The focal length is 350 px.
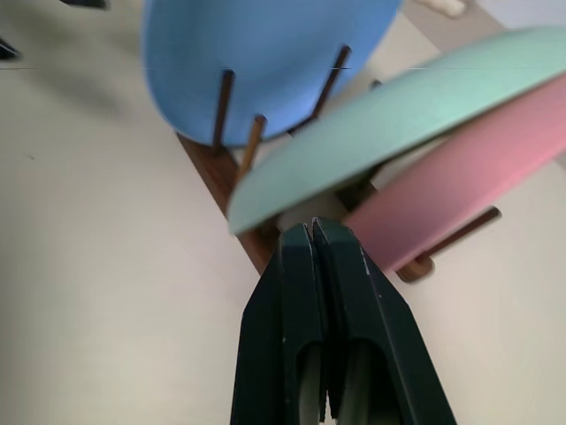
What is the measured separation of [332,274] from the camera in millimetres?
70

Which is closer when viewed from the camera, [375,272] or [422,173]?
[375,272]

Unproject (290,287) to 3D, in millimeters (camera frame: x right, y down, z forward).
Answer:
(2, 14, 66)

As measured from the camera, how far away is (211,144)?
26.5 cm

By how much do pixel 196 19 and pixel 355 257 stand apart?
18.1 cm

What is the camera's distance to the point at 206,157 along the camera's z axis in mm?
277

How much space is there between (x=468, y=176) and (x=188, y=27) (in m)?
0.17

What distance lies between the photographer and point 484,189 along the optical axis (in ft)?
0.33

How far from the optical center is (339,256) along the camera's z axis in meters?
0.07

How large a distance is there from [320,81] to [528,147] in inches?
8.45

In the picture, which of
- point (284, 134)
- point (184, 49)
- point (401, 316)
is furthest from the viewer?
point (284, 134)

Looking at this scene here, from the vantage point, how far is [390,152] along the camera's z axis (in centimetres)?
11.0

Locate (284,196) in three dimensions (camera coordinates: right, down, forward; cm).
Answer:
(0.2, -0.6, 13.3)

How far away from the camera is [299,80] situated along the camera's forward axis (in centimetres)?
28.1

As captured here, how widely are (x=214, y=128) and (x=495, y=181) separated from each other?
18.5 centimetres

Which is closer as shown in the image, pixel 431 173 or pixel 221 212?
pixel 431 173

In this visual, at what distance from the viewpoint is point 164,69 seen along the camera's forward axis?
0.20 m

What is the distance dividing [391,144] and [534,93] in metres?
0.04

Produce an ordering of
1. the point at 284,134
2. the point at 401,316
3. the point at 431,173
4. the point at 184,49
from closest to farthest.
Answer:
the point at 401,316 < the point at 431,173 < the point at 184,49 < the point at 284,134

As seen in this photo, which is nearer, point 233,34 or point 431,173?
point 431,173

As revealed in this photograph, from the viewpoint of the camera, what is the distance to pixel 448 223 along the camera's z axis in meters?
0.10

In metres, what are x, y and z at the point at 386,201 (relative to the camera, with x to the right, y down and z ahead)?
(0.037, -0.004, 0.119)
